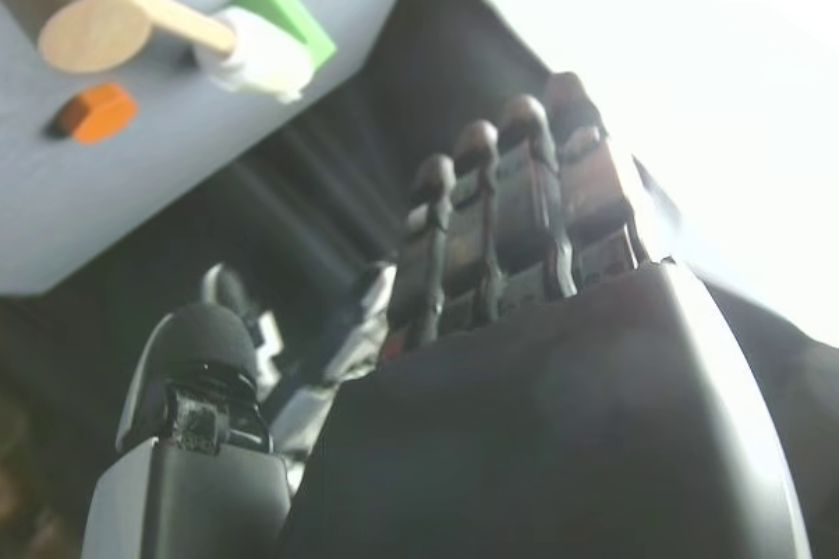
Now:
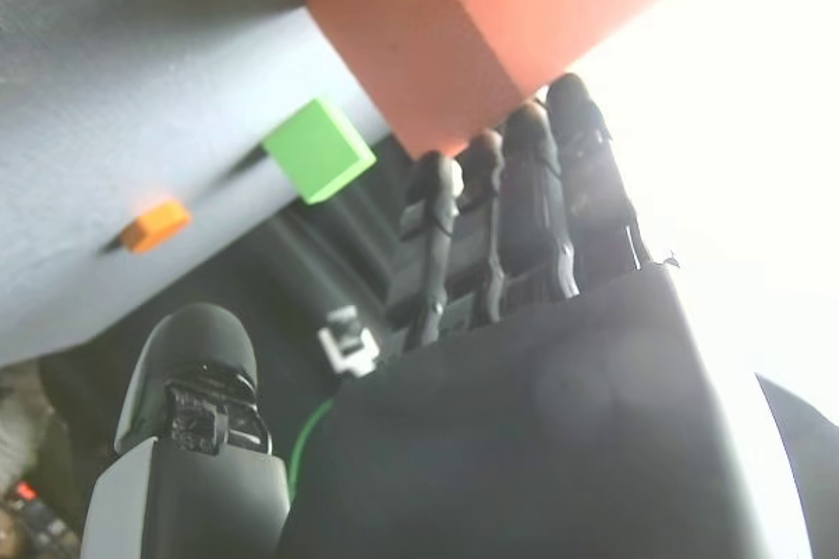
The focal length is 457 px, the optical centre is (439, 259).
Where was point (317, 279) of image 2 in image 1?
[290, 229]
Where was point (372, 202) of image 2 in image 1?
[343, 149]
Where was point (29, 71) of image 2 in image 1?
out of view
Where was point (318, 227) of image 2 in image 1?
[288, 177]
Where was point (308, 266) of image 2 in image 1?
[280, 216]
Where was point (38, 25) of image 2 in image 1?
out of view
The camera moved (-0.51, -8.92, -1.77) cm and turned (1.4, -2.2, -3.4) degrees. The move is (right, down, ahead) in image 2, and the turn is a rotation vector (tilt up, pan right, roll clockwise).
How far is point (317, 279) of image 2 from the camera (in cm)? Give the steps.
Match in image 1: (290, 229)
Lens distortion: small
Without the rotation = (290, 229) rotated by (-1.4, 2.2, 3.4) degrees = (311, 232)
Parallax in y = 232 - 279 = -47 px
Pixels from centre = 232 - 259 = -27 px
Depth = (focal length * move down - pixels from centre * move ahead) / parallax = (457 * (-8.92) - (-27) * (-1.77)) / (-47) = (-4076.44 - 47.79) / (-47) = -4124.23 / (-47) = 87.7 cm
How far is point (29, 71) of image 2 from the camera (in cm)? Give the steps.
Match in image 1: out of view, so can't triangulate
Estimated depth ≈ 14.3 cm
